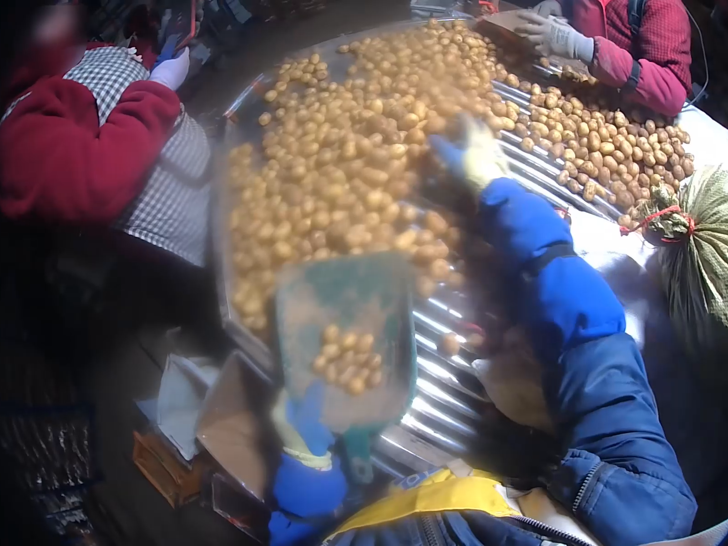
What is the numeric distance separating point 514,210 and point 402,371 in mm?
249

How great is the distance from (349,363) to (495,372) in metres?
0.209

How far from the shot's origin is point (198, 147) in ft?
1.704

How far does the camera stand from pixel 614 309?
190 mm

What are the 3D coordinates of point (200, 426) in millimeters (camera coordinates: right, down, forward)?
(-364, 330, 464)

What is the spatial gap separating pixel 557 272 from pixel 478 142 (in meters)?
0.241

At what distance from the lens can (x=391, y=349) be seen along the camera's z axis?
378 mm

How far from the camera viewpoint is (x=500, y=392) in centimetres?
33.6

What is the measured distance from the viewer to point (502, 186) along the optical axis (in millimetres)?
319

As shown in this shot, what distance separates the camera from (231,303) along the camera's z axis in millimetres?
477

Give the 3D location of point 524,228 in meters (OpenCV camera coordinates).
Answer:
(0.180, -0.051, 0.276)

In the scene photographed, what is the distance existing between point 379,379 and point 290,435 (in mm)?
150

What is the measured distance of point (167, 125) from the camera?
341 mm

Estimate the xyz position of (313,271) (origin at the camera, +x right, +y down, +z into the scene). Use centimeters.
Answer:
(-7.0, -0.2, 38.3)

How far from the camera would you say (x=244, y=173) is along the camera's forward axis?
53.7cm

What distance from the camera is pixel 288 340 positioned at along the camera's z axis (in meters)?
0.382

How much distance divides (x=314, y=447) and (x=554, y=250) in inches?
15.16
